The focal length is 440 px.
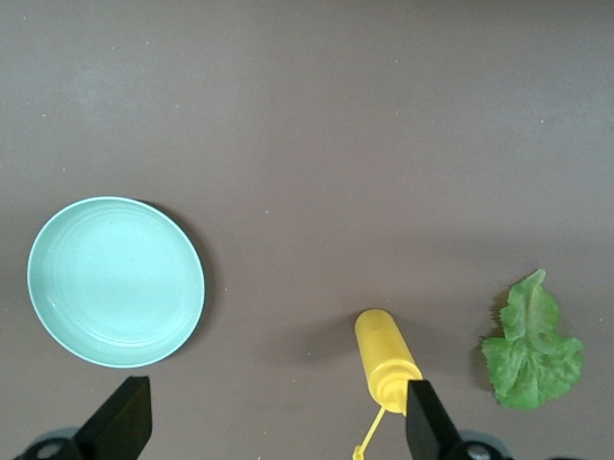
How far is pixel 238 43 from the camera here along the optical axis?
461 mm

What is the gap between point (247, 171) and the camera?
0.485 meters

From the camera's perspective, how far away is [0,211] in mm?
500

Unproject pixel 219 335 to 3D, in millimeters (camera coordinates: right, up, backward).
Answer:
(-105, -126, -521)

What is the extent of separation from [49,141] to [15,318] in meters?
0.218

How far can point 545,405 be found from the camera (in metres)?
0.531

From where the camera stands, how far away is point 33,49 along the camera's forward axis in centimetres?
46.6

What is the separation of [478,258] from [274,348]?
0.261 meters

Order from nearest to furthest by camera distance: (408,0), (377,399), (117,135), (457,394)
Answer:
(377,399) < (408,0) < (117,135) < (457,394)

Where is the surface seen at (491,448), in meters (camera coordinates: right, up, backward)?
(0.045, -0.053, -0.105)

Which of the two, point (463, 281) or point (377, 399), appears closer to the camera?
point (377, 399)

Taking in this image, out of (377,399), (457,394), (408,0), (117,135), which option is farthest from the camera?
(457,394)

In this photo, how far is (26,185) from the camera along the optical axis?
49.3 cm

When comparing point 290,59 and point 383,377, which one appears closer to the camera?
point 383,377

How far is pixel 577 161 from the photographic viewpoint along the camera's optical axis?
47.5cm

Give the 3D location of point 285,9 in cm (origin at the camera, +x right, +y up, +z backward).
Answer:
(-2.3, 23.1, -45.4)

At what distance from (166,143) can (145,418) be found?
38.6 centimetres

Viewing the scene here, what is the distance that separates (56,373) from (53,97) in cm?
32.8

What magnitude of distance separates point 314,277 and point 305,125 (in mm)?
172

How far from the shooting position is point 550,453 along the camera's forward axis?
54.3 cm

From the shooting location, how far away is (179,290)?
505 millimetres

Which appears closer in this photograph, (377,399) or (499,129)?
(377,399)

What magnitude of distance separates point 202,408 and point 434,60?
48.7cm
